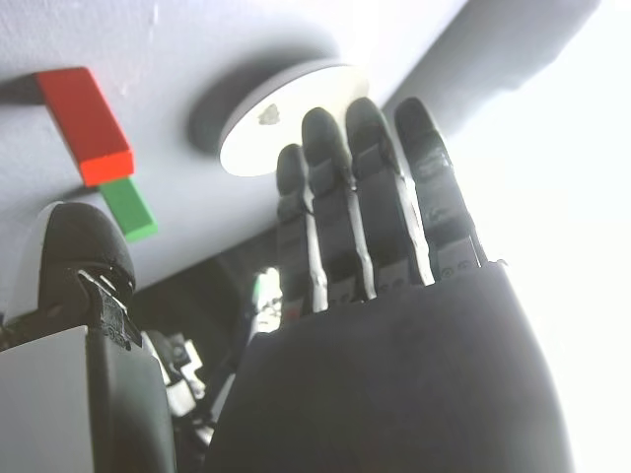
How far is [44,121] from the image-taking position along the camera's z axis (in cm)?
19.6

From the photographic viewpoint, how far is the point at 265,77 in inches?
11.07

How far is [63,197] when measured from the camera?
0.269 metres
